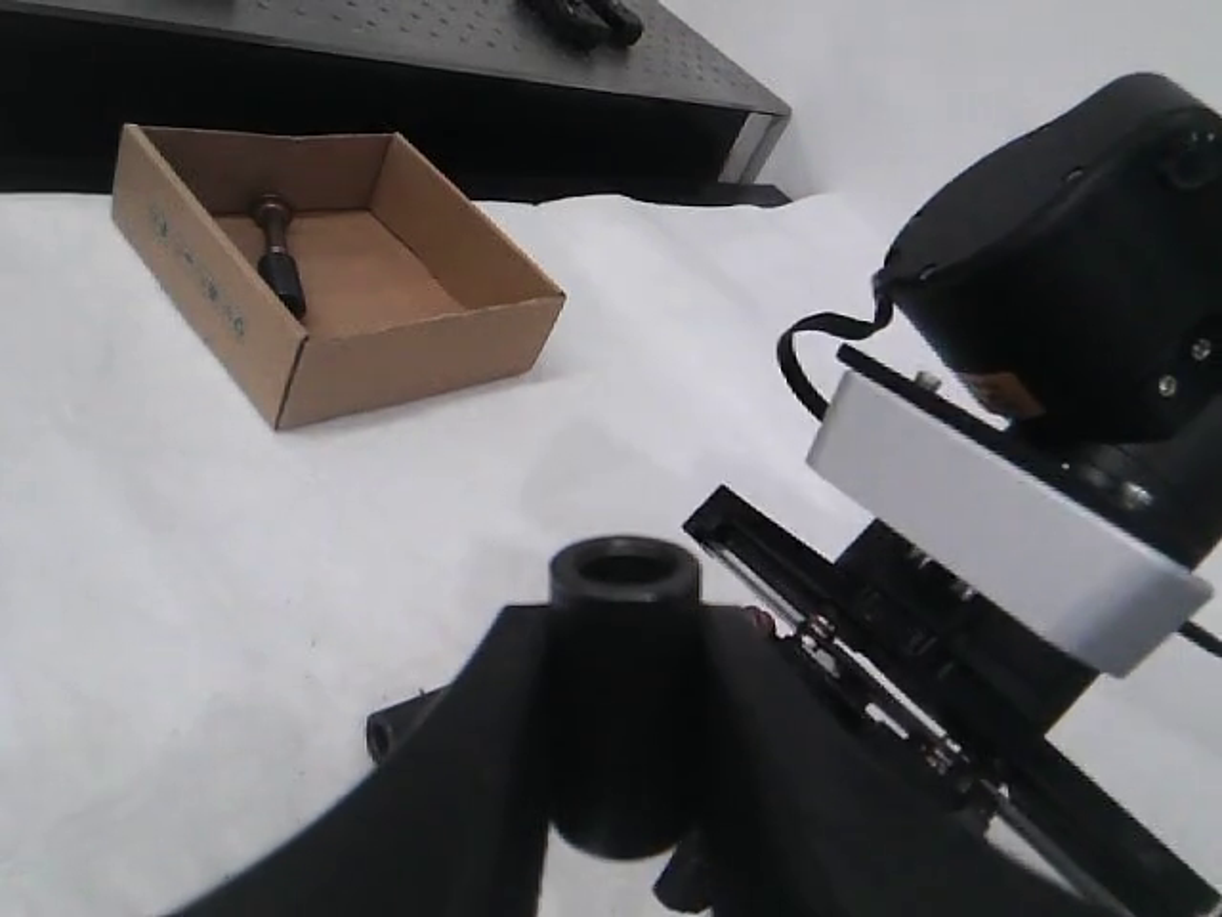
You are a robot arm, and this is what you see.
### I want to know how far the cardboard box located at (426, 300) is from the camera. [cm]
49.8 cm

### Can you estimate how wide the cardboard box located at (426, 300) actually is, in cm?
17.9 cm

